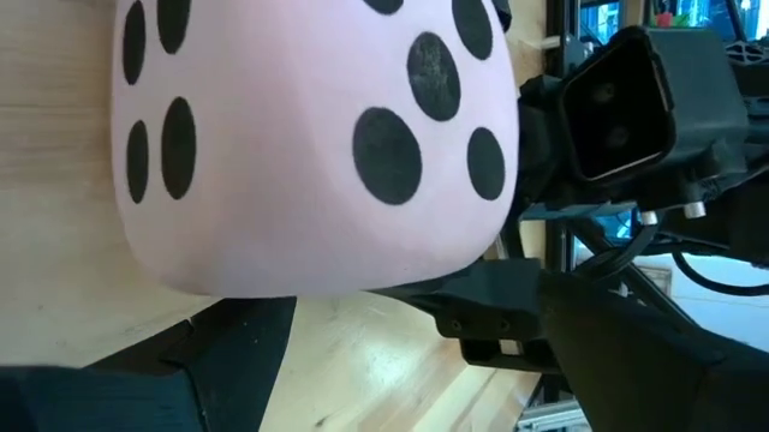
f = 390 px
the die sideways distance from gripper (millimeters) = left: 21
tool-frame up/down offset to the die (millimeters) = up: 50
